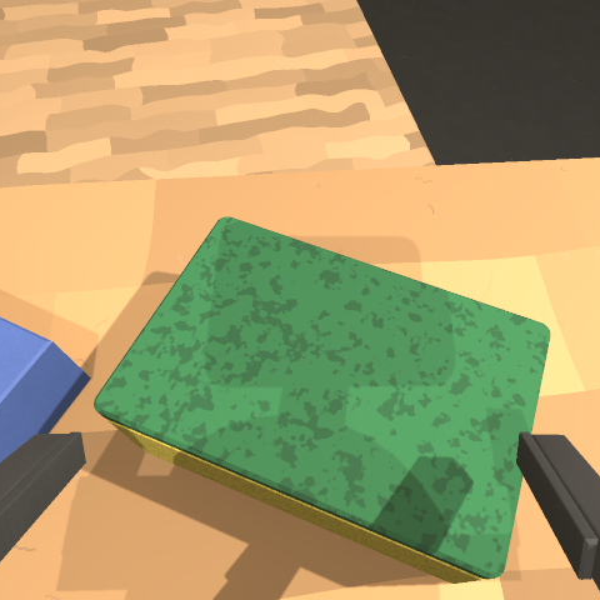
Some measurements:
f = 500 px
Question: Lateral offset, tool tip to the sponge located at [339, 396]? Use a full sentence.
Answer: Measured left/right from the fingertips, the sponge located at [339, 396] sits 0.7 cm to the right.

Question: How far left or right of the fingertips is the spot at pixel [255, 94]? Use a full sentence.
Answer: Measured sideways from the fingers, the position of the spot at pixel [255, 94] is 3.7 cm to the left.

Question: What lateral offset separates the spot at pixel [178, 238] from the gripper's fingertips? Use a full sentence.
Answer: The sideways correction needed to align the end effector with the spot at pixel [178, 238] is 5.8 cm to the left.

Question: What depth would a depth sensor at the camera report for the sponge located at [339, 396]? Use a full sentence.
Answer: From the viewpoint of this photo, the sponge located at [339, 396] is 12.4 cm away.

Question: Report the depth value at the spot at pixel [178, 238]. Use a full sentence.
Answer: Seen from the camera, the spot at pixel [178, 238] lies at a depth of 19.6 cm.

